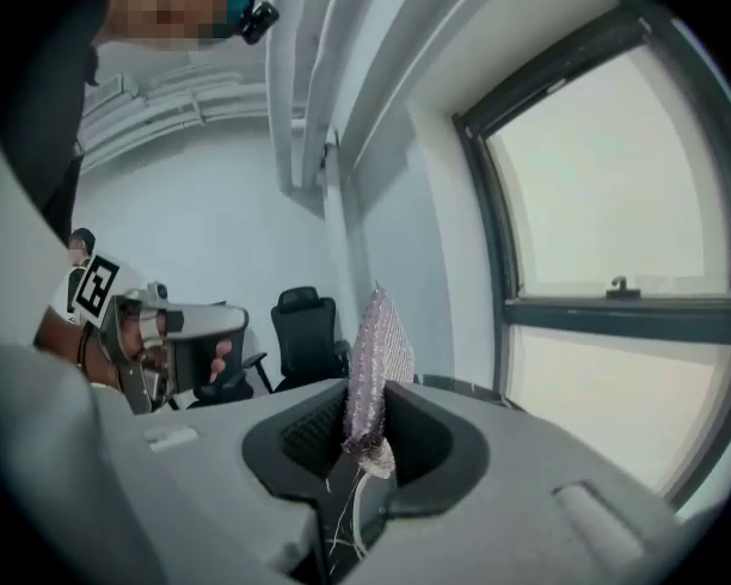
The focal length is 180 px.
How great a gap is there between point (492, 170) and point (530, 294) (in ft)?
1.738

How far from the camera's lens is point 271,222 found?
137.7 centimetres

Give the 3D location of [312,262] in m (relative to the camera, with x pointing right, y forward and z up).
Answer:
(-0.454, 1.483, 0.258)

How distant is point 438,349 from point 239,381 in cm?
103.3

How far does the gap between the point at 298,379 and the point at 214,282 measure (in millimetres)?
1042

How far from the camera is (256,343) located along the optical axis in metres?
1.325

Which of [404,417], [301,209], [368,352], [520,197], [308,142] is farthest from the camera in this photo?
[301,209]

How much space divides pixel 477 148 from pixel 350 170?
0.966 m

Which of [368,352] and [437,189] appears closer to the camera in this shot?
[368,352]

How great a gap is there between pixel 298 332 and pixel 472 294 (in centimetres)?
122.4

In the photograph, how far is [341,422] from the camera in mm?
92

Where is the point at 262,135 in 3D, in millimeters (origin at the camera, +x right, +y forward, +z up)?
(-1047, 1299, 1566)

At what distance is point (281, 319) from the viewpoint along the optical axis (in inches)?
52.88

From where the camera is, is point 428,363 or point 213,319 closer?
point 213,319

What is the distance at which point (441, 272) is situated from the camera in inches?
22.62

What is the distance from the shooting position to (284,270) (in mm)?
1413

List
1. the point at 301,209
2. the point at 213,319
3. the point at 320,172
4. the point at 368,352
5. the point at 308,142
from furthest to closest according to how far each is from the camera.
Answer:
the point at 301,209, the point at 320,172, the point at 308,142, the point at 213,319, the point at 368,352

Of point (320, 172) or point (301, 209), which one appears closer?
point (320, 172)

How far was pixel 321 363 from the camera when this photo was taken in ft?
4.382

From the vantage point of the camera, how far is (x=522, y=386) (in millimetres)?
609

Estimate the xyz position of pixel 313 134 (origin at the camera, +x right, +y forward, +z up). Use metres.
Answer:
(-0.304, 0.807, 0.908)

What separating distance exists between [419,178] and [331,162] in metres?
0.767

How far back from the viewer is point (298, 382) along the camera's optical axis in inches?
48.90
